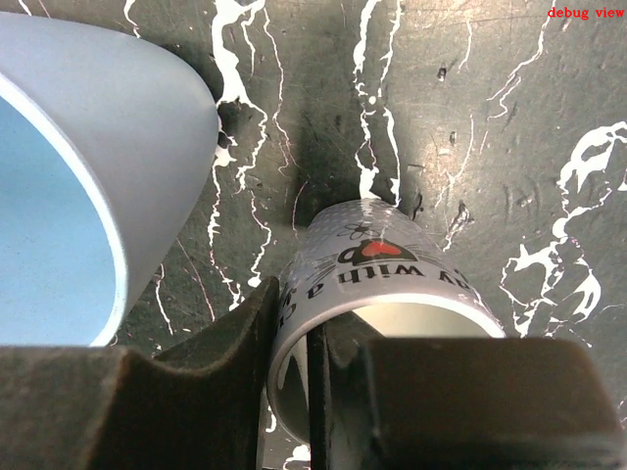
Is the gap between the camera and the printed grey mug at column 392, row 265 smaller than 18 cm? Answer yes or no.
yes
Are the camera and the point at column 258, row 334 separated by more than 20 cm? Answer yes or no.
no
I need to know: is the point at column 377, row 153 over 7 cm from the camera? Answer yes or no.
yes
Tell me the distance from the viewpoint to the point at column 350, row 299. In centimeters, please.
9.5 cm
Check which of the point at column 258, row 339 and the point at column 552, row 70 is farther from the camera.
the point at column 552, row 70
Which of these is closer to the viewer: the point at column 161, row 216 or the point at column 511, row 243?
the point at column 161, row 216
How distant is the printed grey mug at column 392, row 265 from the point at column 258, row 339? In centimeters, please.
4.1 cm
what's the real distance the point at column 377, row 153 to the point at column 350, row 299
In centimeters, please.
8.8 cm
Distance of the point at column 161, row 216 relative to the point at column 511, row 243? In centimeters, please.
15.9 cm
